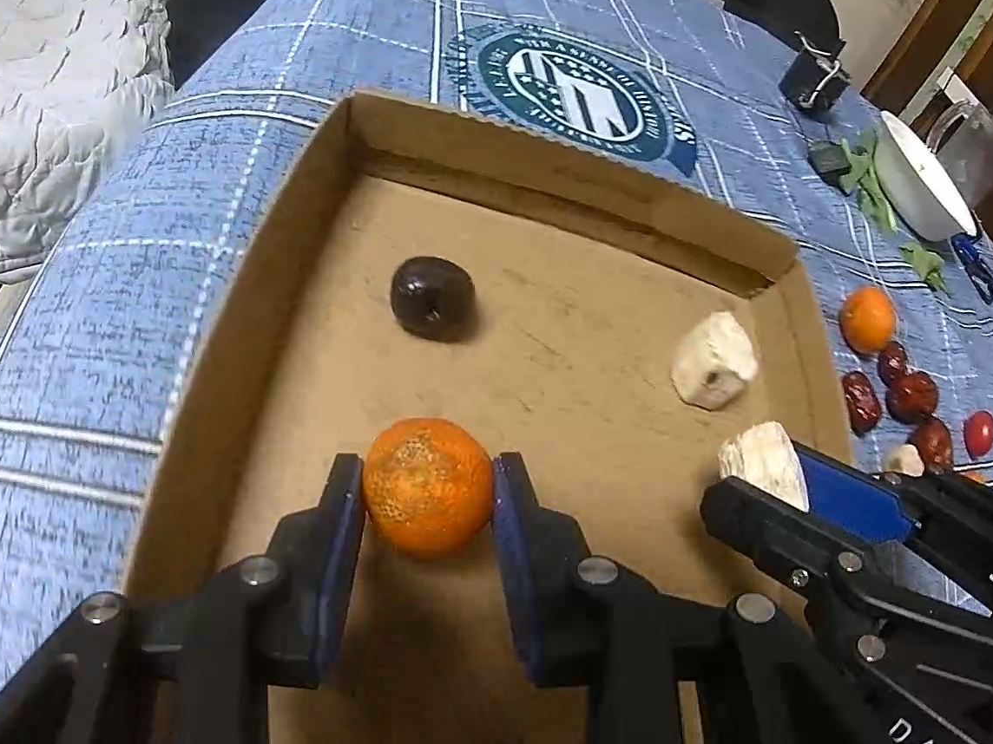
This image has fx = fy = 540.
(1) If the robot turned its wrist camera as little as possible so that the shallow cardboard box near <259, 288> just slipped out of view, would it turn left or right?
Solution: Right
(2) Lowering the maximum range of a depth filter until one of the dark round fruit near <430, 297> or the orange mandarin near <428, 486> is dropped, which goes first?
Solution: The dark round fruit
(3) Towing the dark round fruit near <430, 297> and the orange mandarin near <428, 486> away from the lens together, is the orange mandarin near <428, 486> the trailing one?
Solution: Yes
